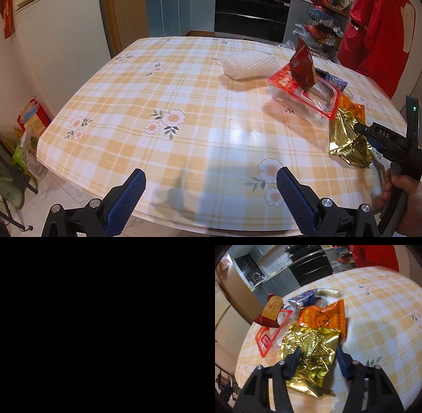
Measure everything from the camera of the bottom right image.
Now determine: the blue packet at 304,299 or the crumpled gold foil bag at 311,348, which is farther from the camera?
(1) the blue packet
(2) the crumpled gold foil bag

1

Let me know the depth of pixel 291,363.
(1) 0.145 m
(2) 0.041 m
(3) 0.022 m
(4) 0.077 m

4

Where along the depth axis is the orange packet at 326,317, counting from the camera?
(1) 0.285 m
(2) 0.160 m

2

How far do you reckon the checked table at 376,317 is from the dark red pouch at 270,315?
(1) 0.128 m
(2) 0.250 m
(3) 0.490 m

2

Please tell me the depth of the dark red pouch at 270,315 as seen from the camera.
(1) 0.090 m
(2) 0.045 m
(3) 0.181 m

3

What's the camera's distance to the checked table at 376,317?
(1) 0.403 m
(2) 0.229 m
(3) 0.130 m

3

